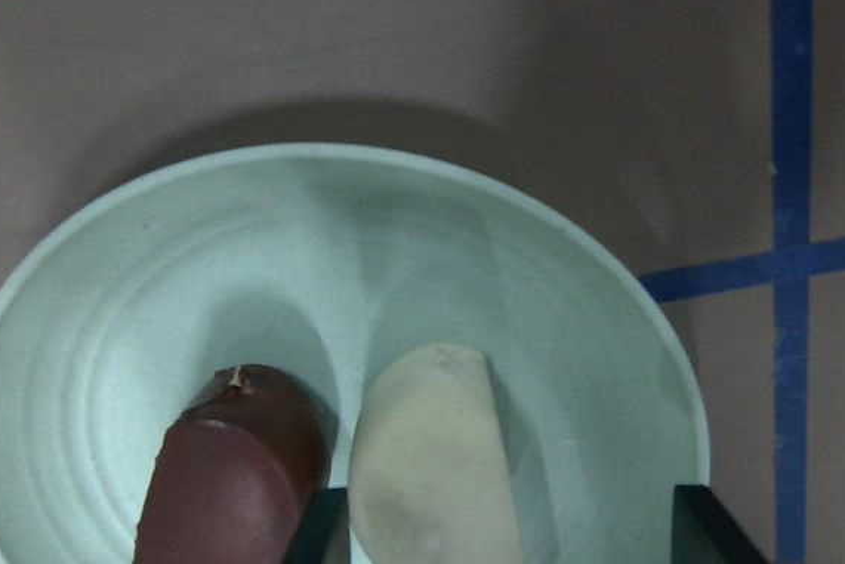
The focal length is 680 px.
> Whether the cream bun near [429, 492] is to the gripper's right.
No.
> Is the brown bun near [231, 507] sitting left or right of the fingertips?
Left.
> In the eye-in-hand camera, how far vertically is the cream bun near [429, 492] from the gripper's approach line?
Up 4 mm.
